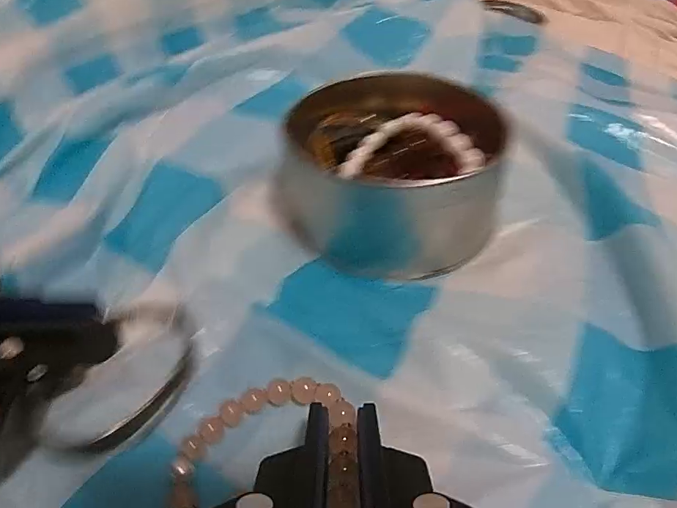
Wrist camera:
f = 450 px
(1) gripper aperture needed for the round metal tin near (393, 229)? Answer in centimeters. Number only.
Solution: 8.6
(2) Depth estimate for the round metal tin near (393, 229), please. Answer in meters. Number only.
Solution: 0.163
